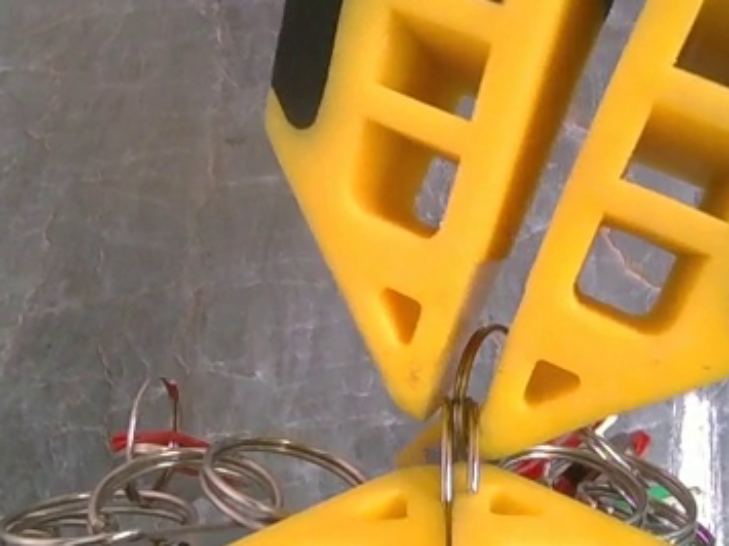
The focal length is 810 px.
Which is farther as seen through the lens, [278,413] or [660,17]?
[278,413]

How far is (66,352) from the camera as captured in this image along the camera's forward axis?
0.282m

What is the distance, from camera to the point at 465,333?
9.0 cm

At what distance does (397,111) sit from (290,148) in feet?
0.042

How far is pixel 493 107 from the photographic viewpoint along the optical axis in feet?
0.243

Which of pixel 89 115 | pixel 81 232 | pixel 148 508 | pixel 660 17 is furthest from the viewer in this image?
pixel 89 115

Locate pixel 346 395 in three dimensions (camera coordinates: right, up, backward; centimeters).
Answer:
(-0.6, -4.1, -27.7)

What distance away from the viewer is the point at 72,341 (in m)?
0.283

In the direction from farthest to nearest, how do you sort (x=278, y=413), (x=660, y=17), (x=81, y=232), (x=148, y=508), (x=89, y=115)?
(x=89, y=115) → (x=81, y=232) → (x=278, y=413) → (x=148, y=508) → (x=660, y=17)

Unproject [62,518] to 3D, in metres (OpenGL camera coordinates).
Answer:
(-0.088, -0.072, -0.252)

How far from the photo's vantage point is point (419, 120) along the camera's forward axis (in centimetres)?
7.8

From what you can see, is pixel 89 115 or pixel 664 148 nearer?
pixel 664 148

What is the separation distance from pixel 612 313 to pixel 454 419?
2.2cm

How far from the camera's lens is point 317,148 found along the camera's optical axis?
0.083 metres

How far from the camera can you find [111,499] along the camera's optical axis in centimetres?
25.4

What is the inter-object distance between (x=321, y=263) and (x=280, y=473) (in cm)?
7.6

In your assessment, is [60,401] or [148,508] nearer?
[148,508]

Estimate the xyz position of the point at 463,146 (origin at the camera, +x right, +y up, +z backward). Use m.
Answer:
(0.010, 0.012, -0.077)

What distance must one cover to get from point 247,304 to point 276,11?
14.3 cm

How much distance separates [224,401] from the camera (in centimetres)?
27.5

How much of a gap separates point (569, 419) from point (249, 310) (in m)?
0.216

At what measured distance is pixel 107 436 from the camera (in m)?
0.269
